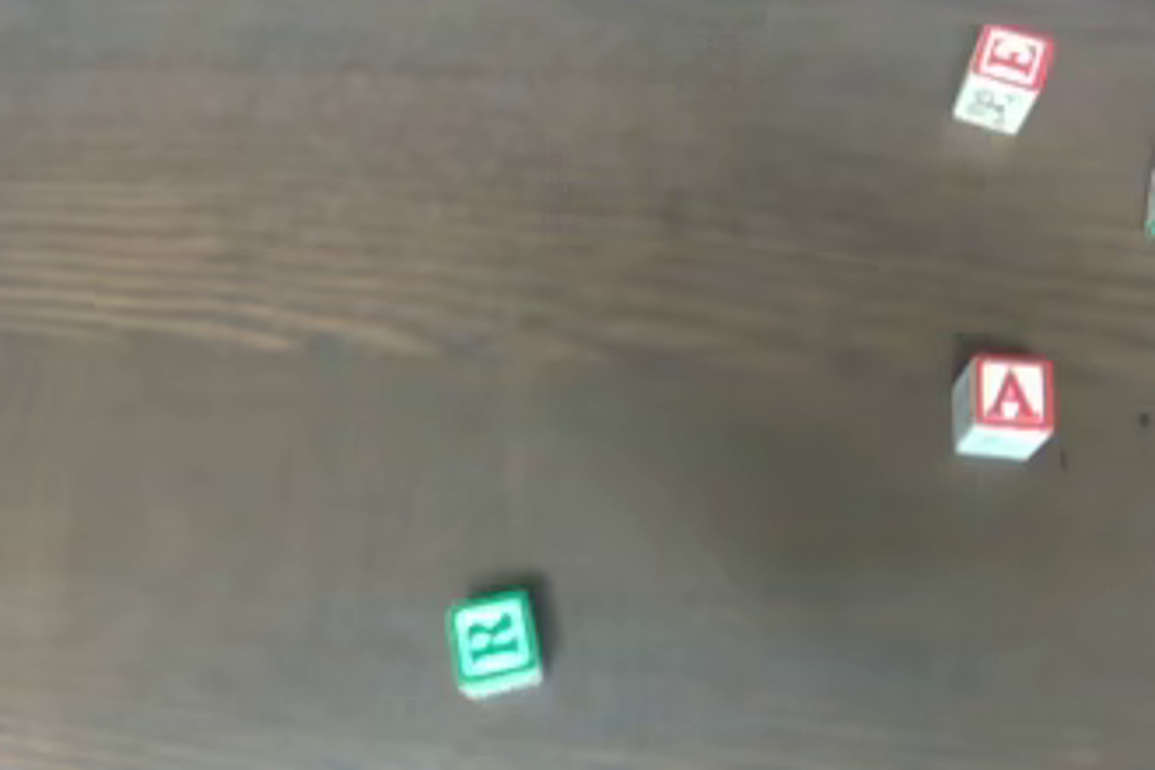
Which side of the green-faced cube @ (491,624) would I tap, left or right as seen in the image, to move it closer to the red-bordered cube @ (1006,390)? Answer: Left
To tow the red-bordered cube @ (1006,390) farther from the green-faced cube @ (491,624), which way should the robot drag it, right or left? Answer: Right
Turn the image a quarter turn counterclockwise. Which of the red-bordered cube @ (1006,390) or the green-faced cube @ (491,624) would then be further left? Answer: The red-bordered cube
